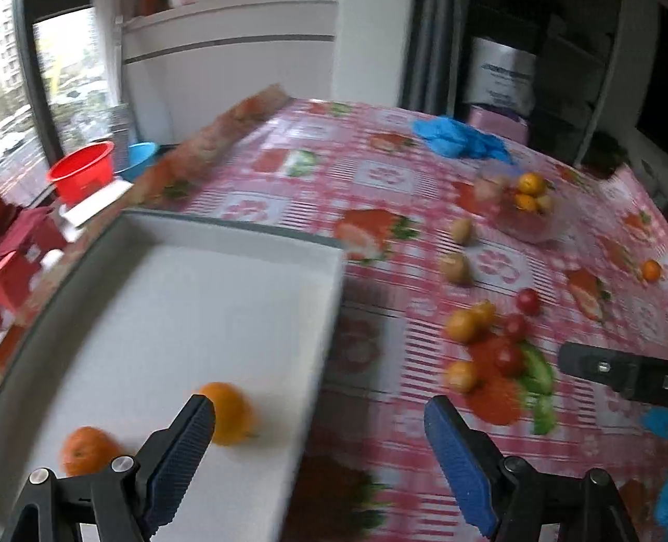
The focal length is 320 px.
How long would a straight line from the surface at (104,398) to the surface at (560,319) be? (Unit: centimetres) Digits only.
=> 37.5
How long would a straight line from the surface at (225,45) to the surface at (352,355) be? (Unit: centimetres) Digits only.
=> 154.6
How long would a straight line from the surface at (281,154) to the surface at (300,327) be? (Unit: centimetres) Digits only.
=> 28.3
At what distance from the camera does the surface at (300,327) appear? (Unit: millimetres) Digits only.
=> 216
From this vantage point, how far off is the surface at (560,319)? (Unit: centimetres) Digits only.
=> 24.3
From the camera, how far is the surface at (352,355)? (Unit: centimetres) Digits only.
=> 20.7
